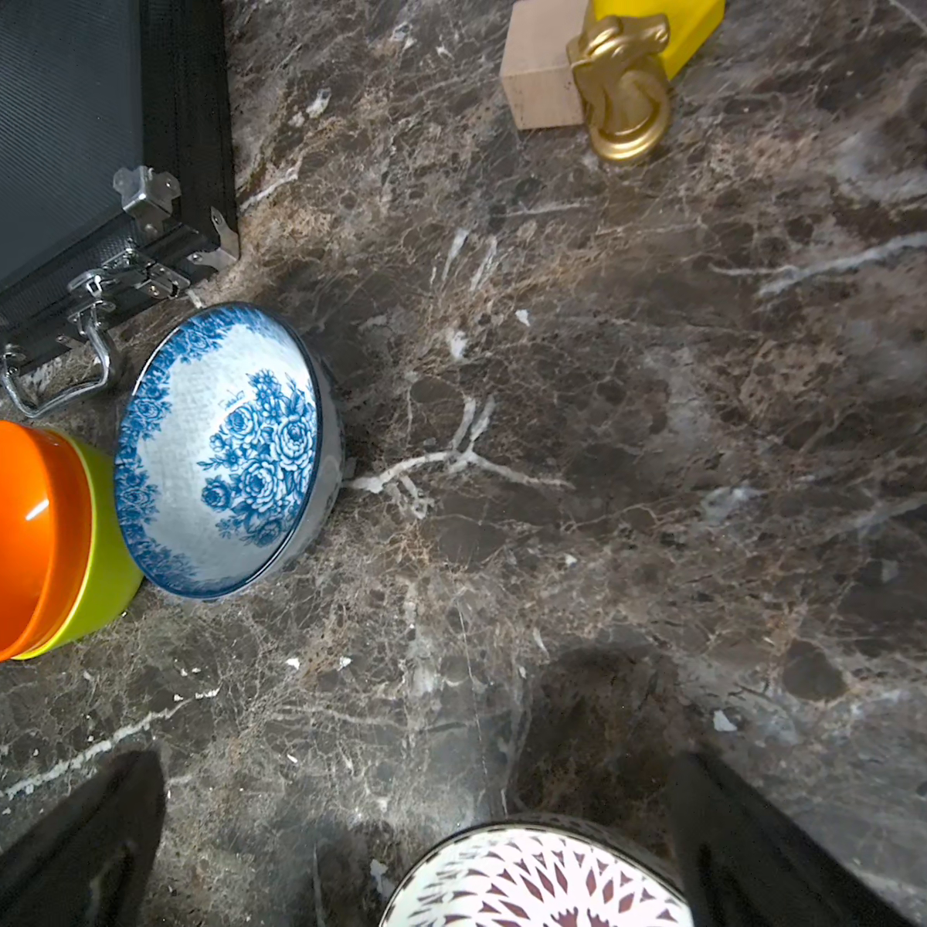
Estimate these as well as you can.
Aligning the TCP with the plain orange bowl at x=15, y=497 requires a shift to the left.
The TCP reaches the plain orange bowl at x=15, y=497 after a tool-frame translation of 8.5 inches to the left, 1.9 inches down and 7.3 inches forward.
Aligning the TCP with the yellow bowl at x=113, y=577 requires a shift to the left.
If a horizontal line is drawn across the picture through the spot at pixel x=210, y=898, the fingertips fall above it.
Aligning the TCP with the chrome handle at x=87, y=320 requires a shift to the left.
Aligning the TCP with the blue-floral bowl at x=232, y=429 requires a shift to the left.
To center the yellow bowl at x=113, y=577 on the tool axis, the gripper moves 5.9 inches to the left and 2.8 inches down.
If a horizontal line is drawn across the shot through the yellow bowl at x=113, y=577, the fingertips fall below it.
